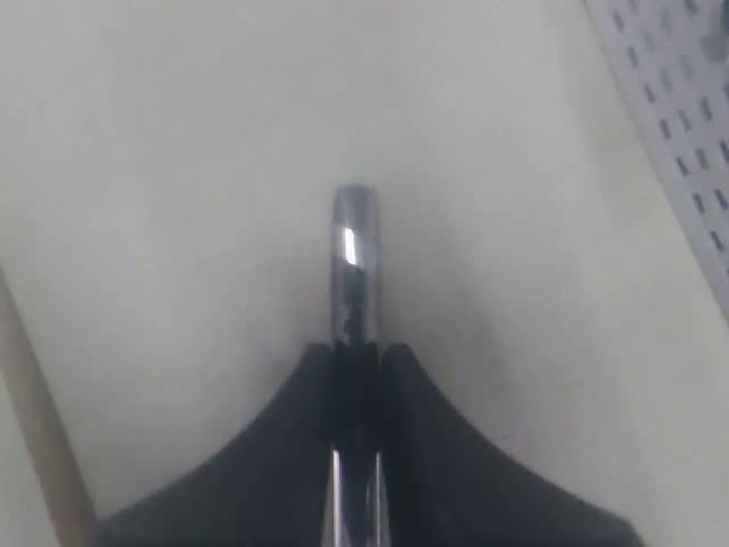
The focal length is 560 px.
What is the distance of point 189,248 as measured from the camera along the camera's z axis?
0.444ft

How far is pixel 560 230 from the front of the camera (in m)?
0.135

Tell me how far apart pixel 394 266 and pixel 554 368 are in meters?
0.045

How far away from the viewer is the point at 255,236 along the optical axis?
5.32 inches

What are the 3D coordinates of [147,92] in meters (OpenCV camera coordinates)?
(-0.051, -0.037, 0.135)

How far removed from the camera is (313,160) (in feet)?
0.443

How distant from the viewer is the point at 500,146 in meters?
0.135

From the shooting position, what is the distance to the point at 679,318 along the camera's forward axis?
134 mm

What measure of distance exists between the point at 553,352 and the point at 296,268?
64 mm

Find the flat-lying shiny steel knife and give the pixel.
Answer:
(352, 244)

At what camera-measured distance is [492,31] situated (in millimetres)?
137

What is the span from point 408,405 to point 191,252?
71 millimetres

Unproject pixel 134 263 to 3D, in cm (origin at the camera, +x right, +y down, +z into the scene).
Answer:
(-5.4, 0.4, 13.5)

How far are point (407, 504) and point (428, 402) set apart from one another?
0.015 meters

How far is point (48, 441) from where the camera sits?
0.428ft
